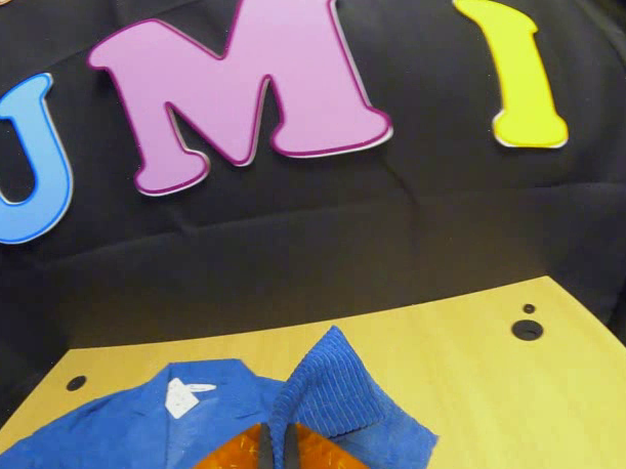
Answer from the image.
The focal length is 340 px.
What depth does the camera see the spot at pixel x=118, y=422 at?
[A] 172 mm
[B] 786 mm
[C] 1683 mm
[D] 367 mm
D
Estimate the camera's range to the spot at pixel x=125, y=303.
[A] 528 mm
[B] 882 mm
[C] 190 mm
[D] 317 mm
A
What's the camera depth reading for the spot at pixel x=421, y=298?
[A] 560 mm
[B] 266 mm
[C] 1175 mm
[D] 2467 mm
A
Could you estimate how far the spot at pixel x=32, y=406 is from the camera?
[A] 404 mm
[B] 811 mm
A
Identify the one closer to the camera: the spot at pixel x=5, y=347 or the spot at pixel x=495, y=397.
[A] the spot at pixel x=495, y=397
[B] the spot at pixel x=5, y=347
A
